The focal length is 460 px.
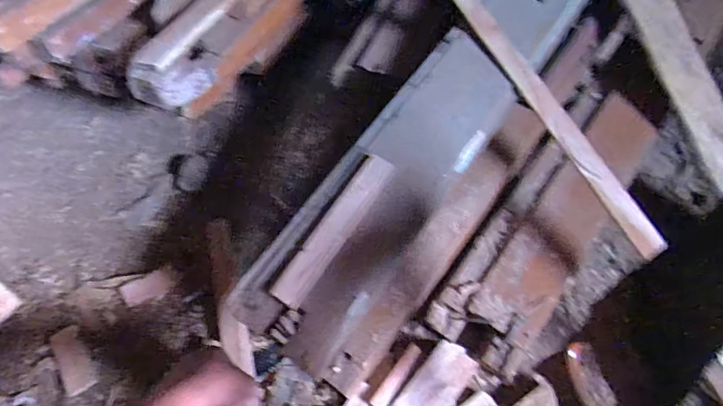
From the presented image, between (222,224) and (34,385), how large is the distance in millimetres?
321

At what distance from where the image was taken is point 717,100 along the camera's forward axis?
691 millimetres

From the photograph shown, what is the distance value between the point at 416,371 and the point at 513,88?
0.408 meters

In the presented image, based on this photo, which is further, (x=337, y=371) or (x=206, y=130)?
(x=206, y=130)

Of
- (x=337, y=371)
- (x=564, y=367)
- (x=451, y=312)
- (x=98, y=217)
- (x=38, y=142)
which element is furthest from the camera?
(x=38, y=142)

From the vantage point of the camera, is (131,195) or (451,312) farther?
(131,195)

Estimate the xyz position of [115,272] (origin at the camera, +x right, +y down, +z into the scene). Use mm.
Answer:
(-378, 106, 705)

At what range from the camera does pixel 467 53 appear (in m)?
0.662

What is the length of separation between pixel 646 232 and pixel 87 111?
3.152 ft

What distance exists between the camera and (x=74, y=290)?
68.6cm

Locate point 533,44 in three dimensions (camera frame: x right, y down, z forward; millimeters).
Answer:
(250, -230, 667)

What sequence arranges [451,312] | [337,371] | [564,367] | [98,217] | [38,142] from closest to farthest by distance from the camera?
[564,367], [337,371], [451,312], [98,217], [38,142]

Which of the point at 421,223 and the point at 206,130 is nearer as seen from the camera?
the point at 421,223

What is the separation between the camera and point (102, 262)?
0.713 metres

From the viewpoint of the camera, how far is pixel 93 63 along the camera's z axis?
73.4 cm

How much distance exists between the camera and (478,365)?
24.71 inches

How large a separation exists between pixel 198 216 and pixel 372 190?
0.339m

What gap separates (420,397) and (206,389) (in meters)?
0.275

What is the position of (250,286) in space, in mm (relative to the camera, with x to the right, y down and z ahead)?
(-129, 98, 536)

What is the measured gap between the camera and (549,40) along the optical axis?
678 mm

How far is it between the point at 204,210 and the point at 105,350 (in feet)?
0.811

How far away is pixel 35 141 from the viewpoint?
846 mm

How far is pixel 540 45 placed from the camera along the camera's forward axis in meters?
0.669
